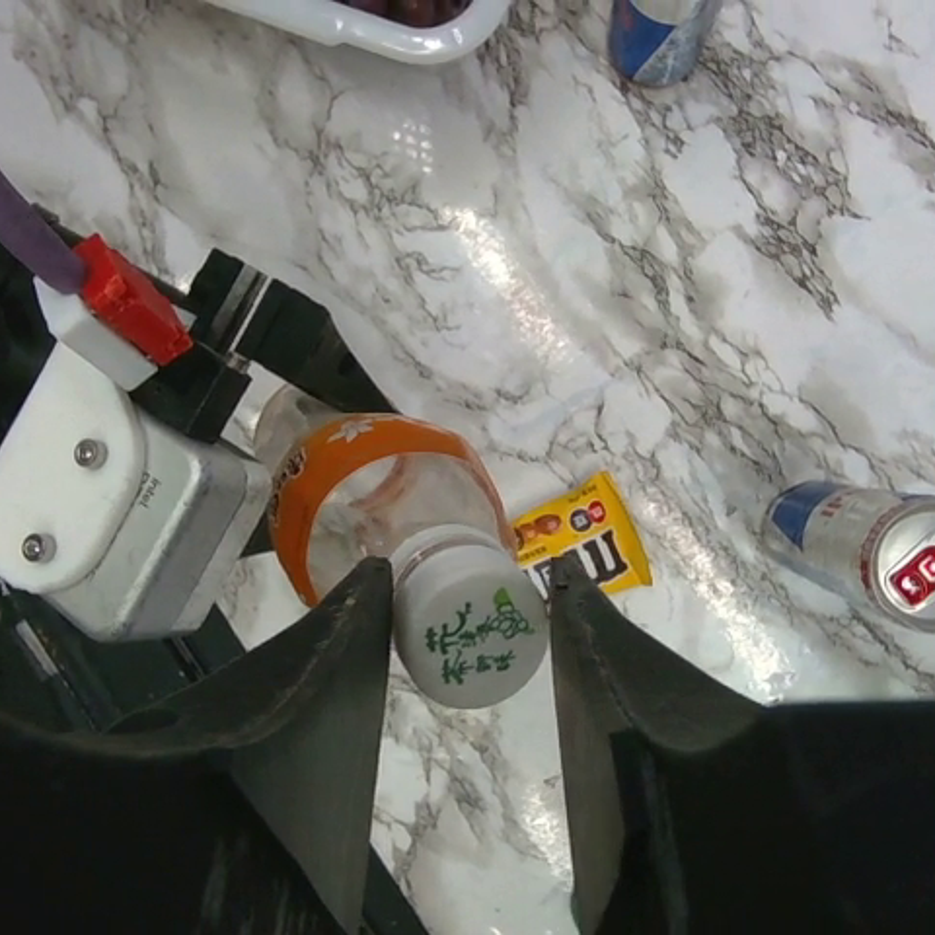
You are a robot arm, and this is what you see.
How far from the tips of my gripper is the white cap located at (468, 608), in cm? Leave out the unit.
1.0
